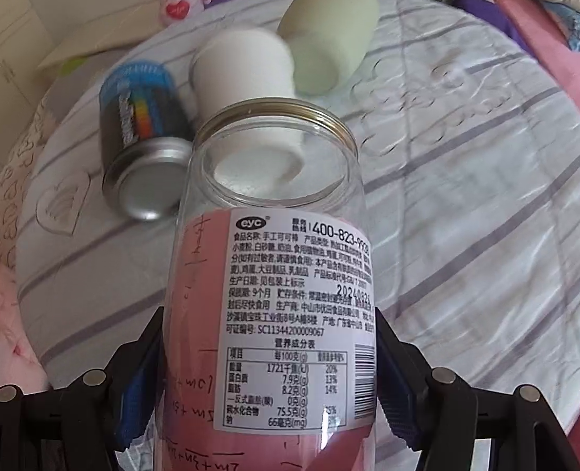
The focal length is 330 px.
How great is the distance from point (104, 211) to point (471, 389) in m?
0.228

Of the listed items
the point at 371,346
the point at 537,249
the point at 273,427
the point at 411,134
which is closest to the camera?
the point at 273,427

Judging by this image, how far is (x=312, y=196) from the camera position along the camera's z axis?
0.299 ft

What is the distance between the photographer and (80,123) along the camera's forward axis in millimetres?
262

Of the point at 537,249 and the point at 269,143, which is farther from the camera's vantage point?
the point at 537,249

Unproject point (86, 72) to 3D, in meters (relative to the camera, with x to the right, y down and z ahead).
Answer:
(-0.710, -0.581, 0.877)

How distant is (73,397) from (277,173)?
3.24 inches

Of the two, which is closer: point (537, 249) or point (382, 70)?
point (537, 249)

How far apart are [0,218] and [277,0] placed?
1.165 meters

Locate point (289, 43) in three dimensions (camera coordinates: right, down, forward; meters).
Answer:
(0.002, -0.130, 0.193)

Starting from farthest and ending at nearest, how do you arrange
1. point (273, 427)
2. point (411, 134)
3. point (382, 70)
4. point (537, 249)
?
point (382, 70), point (411, 134), point (537, 249), point (273, 427)

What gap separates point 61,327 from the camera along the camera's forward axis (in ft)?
0.537

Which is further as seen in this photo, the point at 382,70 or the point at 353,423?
the point at 382,70

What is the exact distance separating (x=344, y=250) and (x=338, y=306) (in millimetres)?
15

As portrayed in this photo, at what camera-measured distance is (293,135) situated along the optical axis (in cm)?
10.2

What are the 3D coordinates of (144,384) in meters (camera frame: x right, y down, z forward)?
(-0.038, 0.040, 0.074)

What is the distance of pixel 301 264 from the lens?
78 mm

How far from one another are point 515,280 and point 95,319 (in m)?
0.240

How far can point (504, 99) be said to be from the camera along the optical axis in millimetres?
213

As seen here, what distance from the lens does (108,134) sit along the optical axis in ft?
0.525

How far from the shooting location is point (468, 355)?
13.1 centimetres

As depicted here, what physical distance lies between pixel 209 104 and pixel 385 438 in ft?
0.634

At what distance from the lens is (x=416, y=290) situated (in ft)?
0.499
